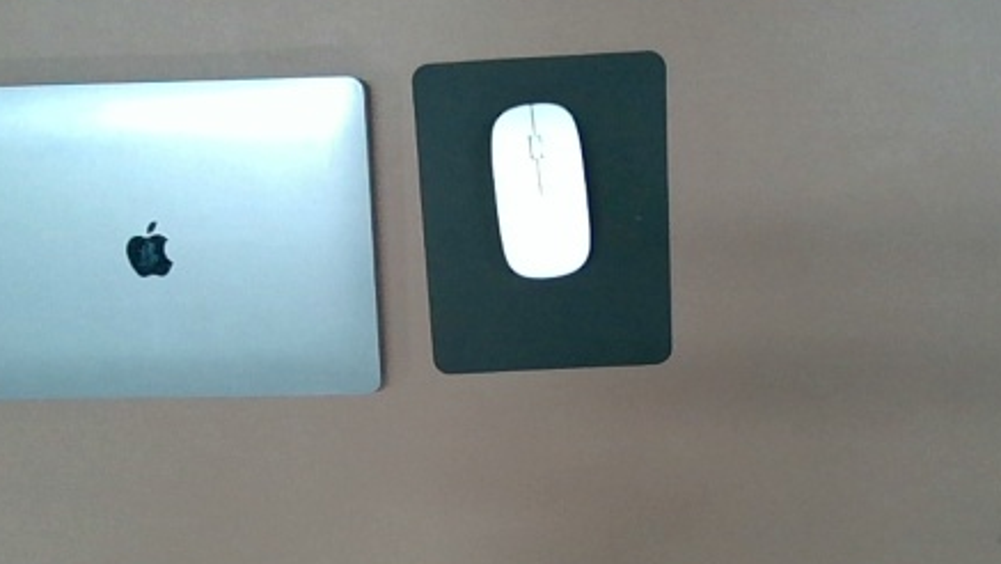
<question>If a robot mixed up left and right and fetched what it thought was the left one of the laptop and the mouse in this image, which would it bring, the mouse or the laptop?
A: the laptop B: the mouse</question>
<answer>B</answer>
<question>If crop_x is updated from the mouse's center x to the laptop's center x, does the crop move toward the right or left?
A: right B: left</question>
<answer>B</answer>
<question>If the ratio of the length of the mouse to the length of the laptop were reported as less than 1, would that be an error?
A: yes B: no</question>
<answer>B</answer>
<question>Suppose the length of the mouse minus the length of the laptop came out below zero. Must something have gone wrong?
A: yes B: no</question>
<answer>B</answer>
